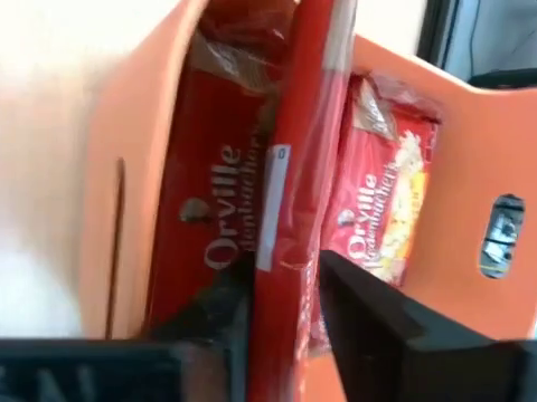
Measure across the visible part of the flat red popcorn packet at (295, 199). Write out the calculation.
Actual size ~ 1.5 cm
Edges: (265, 196), (326, 204)
Size in pixels = sqrt((326 - 265)**2 + (204 - 196)**2) = 62 px
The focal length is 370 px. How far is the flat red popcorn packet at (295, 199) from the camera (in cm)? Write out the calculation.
Depth = focal length * actual size / size in pixels = 370 * 1.5 / 62 = 9.0 cm
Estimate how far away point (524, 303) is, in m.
0.242
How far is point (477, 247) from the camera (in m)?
0.260
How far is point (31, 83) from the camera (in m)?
0.143
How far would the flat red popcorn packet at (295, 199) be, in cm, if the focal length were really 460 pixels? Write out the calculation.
Depth = focal length * actual size / size in pixels = 460 * 1.5 / 62 = 11.1 cm
